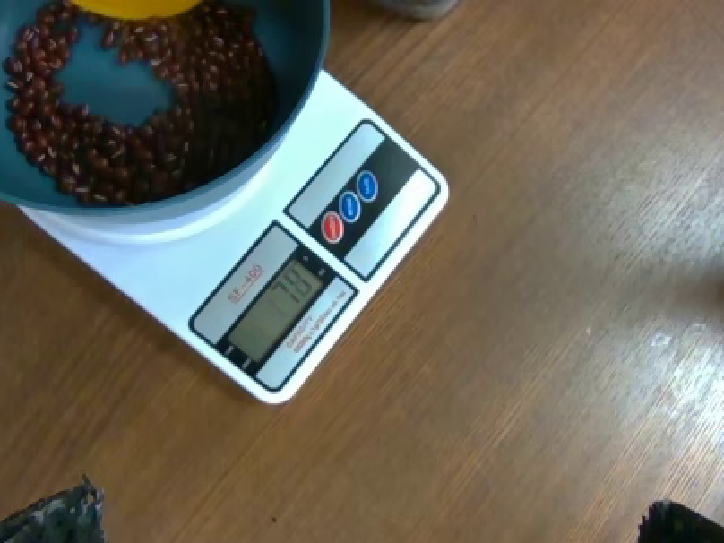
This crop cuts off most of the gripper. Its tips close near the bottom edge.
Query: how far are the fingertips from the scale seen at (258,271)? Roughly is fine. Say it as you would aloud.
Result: twenty-one centimetres
